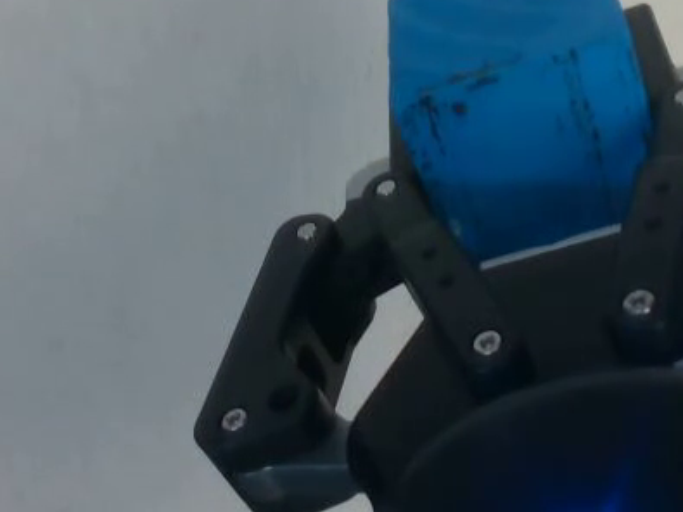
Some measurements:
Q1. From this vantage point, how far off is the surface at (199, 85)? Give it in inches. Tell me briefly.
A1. Around 16.2 inches.

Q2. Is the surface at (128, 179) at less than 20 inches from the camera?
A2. yes

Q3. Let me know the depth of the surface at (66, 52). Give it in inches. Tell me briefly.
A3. Depth: 15.9 inches.

